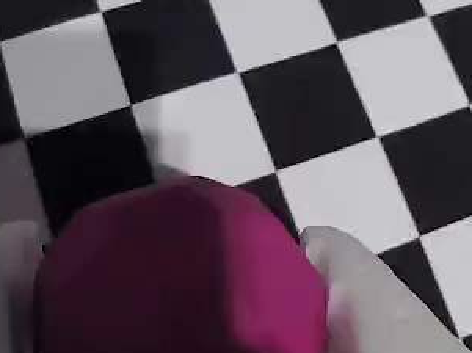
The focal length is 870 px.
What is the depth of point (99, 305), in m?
0.095
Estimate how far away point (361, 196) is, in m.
0.152
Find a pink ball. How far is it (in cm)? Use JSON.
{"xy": [181, 302], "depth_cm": 9.1}
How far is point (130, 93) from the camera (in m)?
0.158
